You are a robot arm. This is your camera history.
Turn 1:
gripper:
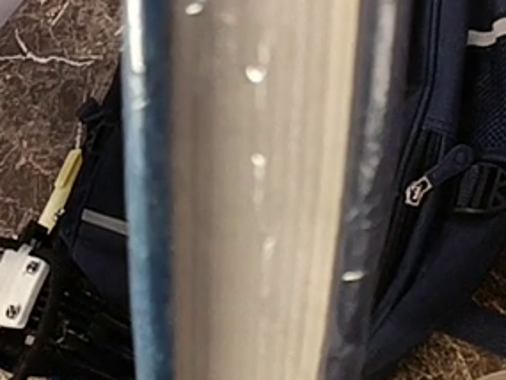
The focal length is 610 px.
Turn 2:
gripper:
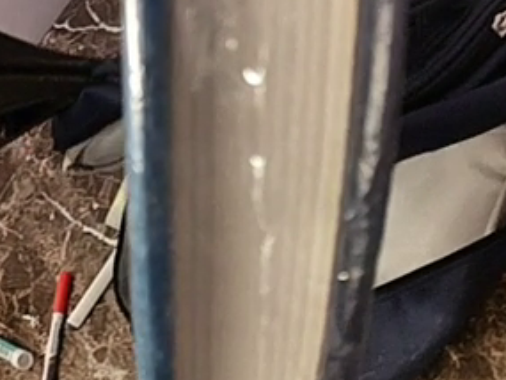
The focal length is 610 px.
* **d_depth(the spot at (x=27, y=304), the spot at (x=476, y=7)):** 27.9 centimetres
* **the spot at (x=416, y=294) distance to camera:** 31.6 centimetres
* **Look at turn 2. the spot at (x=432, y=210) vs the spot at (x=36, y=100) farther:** The spot at (x=432, y=210)
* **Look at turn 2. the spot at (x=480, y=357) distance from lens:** 33.7 centimetres
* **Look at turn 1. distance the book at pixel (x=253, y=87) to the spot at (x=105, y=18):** 69.9 centimetres
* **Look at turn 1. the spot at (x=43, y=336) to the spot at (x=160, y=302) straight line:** 25.3 centimetres
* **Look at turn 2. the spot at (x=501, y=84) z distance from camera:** 30.0 centimetres
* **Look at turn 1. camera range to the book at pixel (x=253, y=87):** 4.5 centimetres
